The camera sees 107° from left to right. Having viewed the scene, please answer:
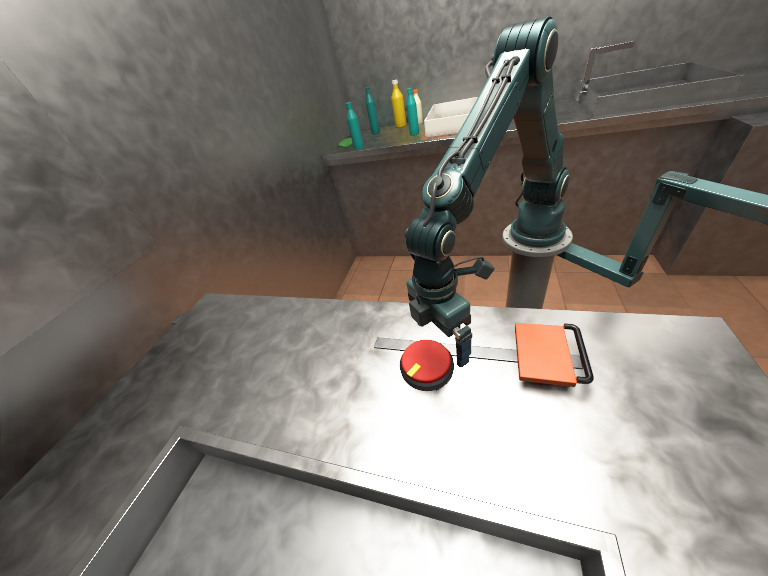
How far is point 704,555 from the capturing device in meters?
0.344

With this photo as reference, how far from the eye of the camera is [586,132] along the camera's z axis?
1.509m

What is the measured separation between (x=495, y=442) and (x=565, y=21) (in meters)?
2.399

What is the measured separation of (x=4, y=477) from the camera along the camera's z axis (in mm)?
678

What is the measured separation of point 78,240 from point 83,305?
222mm

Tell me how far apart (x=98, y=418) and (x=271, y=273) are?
0.940 meters

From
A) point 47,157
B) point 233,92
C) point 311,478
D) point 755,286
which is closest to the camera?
point 311,478

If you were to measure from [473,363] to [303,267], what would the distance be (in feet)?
4.676

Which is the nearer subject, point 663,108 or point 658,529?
point 658,529

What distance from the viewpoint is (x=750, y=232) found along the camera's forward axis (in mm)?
1490

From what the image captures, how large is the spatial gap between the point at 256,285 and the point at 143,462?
37.13 inches

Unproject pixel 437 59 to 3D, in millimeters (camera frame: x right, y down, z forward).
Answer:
(370, -1582, 1980)

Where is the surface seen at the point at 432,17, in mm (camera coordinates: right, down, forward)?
(313, -1744, 1843)

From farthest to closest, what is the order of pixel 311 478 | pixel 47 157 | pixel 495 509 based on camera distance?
pixel 47 157 > pixel 311 478 > pixel 495 509

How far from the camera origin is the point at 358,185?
6.896 feet

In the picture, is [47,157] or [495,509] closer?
[495,509]

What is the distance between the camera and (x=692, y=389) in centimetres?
47.8

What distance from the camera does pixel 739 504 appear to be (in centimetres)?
37.0

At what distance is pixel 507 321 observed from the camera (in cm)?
65.4

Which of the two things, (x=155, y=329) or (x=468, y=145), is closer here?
(x=468, y=145)

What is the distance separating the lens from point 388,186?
2.048 meters

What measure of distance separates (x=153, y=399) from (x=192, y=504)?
31.6 cm

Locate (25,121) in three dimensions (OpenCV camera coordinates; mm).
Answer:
(-766, -356, 611)
